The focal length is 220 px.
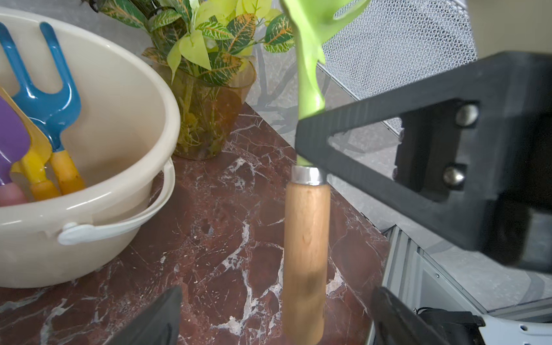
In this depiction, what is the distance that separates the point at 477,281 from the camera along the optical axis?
0.546 meters

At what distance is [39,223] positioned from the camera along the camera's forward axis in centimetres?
12.1

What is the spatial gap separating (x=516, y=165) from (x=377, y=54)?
1.453 feet

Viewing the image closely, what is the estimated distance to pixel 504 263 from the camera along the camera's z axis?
0.074m

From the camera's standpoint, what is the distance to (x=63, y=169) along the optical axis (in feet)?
0.757

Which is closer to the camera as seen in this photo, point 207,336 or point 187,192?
point 207,336

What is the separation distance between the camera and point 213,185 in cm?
41.2

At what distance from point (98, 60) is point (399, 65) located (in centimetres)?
47.8

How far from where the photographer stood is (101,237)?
149 millimetres

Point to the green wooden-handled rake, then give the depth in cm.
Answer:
(307, 251), 10.3 cm

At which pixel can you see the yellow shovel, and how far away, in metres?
[37, 146], 0.213 metres

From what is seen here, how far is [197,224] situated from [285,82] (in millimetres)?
449

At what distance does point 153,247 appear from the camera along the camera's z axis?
0.302m

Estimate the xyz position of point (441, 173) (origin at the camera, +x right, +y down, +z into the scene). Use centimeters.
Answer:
(6.7, 0.0, 8.9)

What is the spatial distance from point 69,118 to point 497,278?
853mm

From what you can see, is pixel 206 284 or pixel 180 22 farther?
pixel 206 284

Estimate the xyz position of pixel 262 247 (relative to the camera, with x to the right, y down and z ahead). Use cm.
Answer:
(-2.4, 12.3, 37.8)

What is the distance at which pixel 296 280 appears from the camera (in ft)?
0.343

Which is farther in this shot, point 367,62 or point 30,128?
point 367,62
